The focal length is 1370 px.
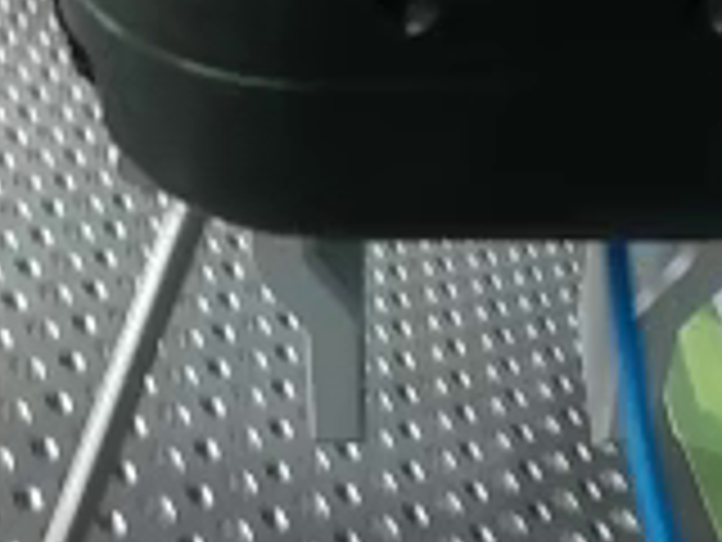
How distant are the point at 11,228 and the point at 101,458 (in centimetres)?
16.3

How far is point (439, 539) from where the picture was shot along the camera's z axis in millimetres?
366

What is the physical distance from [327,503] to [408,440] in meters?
0.048

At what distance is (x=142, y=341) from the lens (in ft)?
0.857

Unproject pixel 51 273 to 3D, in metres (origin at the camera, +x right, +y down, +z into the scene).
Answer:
(-0.091, 0.001, 0.405)

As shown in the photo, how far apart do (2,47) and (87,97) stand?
0.132 feet

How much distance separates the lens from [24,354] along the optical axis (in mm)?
365

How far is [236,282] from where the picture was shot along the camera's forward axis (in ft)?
1.453

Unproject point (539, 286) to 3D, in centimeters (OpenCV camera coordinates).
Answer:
(6.9, 0.6, 53.2)

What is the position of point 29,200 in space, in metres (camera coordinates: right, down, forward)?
(-0.105, -0.022, 0.437)

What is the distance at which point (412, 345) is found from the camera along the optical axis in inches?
17.83

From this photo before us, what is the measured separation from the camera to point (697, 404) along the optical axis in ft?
1.634

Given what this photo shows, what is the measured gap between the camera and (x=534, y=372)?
0.469m

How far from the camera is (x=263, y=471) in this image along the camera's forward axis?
361 mm

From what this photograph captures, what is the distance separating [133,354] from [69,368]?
0.116 metres

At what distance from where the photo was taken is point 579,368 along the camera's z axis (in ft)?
1.589
